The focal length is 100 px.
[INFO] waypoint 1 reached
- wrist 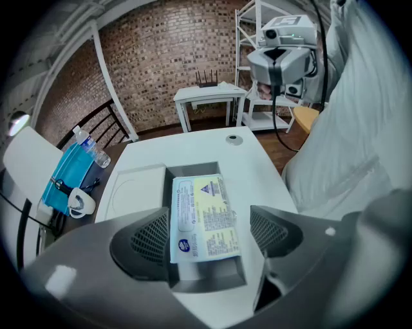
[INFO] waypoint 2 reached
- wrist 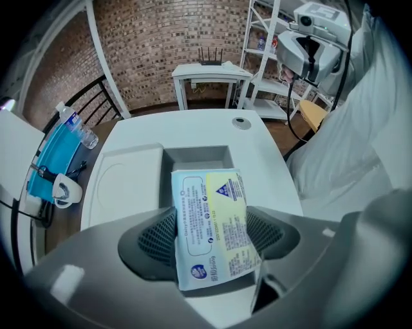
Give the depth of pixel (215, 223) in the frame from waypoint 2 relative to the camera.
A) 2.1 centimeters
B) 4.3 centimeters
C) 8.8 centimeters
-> C
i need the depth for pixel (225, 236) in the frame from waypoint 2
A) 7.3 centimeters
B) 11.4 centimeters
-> A
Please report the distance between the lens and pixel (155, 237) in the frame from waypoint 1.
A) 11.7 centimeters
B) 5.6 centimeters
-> B
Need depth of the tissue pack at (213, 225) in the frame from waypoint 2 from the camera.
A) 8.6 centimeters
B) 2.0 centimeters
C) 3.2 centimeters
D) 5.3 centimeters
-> A
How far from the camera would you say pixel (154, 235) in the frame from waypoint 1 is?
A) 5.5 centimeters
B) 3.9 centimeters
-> A
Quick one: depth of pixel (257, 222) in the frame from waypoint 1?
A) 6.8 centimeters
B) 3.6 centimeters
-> A
